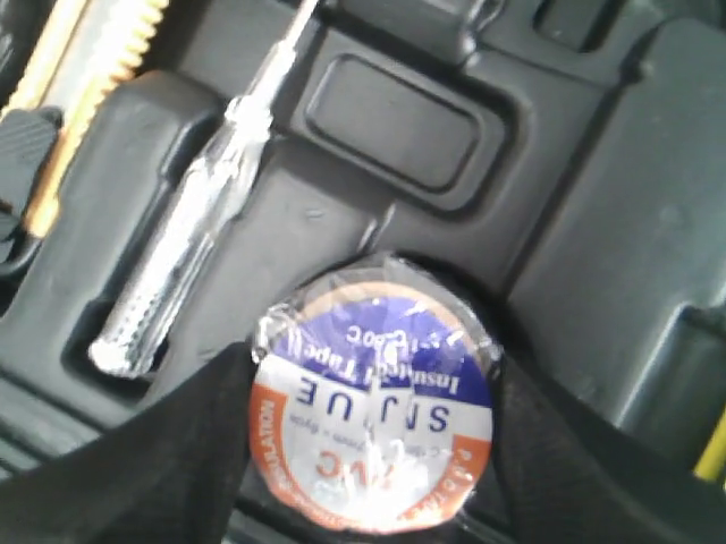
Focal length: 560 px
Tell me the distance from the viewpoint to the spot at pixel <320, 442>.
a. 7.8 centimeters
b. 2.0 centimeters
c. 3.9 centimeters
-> a.
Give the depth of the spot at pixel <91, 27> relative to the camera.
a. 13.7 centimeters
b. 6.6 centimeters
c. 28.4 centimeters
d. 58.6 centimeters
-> a.
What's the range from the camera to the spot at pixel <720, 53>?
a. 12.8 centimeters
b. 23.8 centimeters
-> a.
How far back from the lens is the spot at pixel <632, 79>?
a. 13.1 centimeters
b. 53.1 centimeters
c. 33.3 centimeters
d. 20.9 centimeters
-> a.
